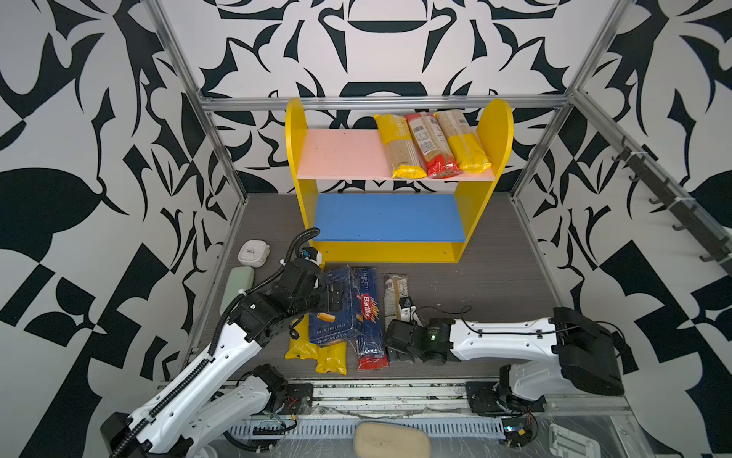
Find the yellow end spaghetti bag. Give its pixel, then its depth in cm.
(470, 153), 71.9 cm
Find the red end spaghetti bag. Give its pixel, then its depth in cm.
(433, 145), 72.9 cm
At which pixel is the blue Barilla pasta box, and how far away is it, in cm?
(337, 327), 77.0 cm
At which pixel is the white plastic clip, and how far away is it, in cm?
(564, 442), 67.7 cm
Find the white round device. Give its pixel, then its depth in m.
(252, 253), 1.001 m
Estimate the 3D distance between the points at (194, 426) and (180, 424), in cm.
8.1
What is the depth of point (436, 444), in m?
0.691
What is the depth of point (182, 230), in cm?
88.3
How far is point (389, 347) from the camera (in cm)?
62.8
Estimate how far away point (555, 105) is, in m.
0.955
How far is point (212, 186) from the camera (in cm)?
105.3
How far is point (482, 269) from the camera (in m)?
1.014
